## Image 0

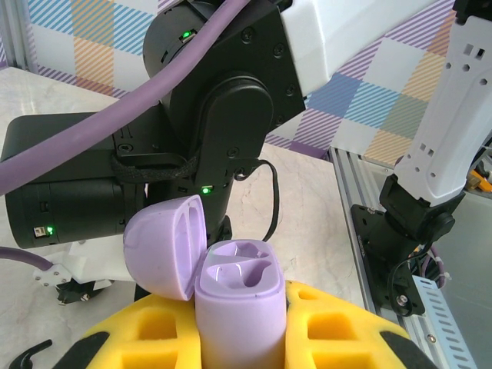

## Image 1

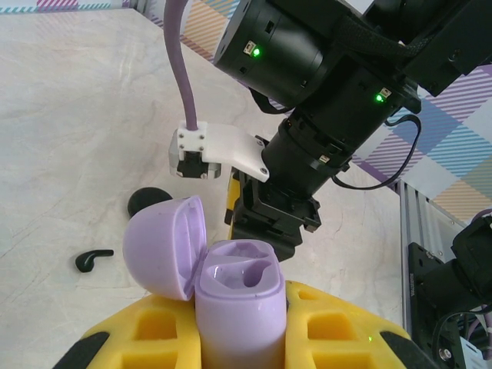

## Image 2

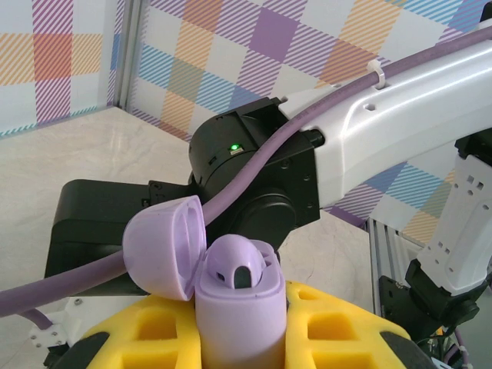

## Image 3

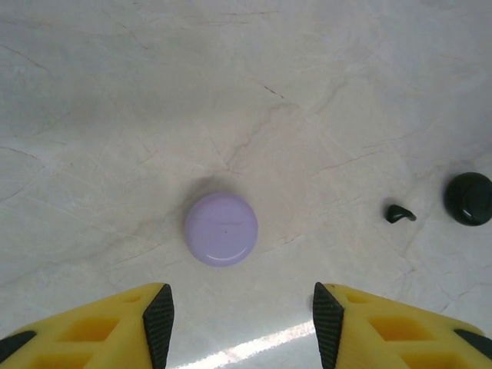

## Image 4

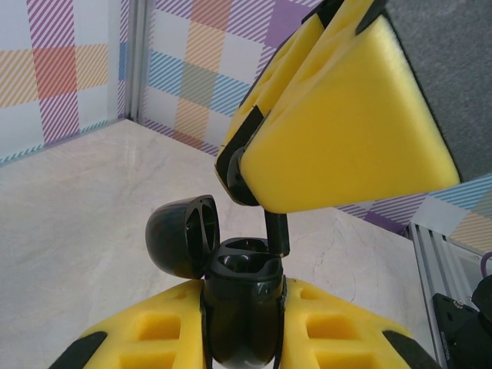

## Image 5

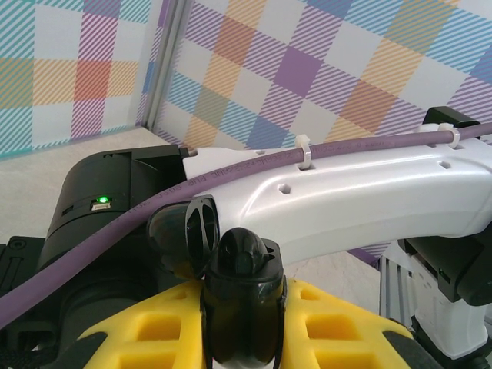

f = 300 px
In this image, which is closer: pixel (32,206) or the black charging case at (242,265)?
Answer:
The black charging case at (242,265).
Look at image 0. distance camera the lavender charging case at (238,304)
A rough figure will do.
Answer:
2 in.
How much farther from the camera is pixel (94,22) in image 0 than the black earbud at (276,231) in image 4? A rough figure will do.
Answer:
21 in.
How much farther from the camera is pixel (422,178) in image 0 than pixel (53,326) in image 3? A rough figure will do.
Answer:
11 in.
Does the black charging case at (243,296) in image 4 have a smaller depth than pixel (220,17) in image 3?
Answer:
Yes.
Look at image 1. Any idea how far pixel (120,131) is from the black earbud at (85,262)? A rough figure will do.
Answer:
8 in.
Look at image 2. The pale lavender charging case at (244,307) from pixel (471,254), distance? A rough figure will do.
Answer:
15 in.
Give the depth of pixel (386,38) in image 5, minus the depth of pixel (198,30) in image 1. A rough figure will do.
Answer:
-4 in.
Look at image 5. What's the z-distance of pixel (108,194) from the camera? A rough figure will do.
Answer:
5 in.
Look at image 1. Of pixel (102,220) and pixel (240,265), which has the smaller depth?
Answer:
Pixel (240,265).
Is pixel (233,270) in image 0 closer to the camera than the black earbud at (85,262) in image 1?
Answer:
Yes.
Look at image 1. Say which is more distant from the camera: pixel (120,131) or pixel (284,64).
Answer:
Pixel (120,131).
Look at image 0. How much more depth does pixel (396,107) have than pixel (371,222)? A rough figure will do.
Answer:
6 in.
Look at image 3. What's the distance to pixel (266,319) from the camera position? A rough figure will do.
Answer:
9 in.
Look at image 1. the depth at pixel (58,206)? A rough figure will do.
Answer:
11 in.
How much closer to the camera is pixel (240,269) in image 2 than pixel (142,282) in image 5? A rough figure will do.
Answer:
2 in.
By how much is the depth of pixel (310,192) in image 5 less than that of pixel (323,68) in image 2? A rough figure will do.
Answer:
21 in.
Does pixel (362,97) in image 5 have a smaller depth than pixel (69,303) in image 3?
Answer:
No.
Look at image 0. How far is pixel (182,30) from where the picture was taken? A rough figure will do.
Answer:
5 in.
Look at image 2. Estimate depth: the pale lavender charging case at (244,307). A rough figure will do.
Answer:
2 in.
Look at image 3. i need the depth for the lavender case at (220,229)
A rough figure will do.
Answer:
8 in.
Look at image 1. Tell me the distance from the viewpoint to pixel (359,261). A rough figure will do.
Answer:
17 in.
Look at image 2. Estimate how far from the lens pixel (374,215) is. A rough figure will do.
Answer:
30 in.
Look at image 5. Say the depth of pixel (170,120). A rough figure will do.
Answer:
35 in.
